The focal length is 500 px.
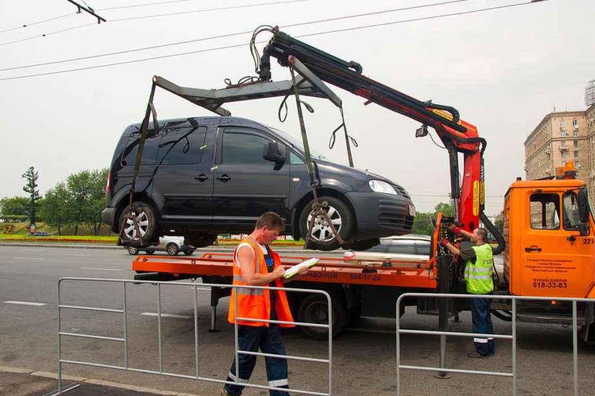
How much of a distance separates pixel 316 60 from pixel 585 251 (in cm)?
445

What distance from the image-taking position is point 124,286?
16.8ft

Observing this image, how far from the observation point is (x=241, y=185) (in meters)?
6.75

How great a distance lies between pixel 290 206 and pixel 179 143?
6.43ft

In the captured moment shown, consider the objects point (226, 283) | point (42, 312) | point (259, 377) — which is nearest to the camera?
point (259, 377)

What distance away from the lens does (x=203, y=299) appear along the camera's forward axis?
37.0ft

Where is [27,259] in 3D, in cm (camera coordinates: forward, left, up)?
(2096, 1122, -254)

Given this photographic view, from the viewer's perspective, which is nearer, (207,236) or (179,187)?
(179,187)

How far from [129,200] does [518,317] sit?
572cm

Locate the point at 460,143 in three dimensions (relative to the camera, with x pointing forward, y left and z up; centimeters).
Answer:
(749, -244, 81)

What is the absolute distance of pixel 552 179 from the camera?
7.46 meters

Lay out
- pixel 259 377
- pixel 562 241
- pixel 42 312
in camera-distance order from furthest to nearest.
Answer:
pixel 42 312 > pixel 562 241 > pixel 259 377

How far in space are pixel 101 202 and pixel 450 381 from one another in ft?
222

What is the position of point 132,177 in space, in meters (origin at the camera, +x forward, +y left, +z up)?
(7.24, 2.36, 0.30)

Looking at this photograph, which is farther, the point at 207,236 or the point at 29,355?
the point at 207,236

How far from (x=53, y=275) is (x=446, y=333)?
13.9m

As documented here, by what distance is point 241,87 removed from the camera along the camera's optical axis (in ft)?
23.2

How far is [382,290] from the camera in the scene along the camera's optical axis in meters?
7.08

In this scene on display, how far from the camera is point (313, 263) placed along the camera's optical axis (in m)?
4.19

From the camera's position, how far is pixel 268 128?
7108 mm

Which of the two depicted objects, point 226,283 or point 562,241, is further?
point 226,283

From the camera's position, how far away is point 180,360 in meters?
6.65

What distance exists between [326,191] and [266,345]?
2.40m
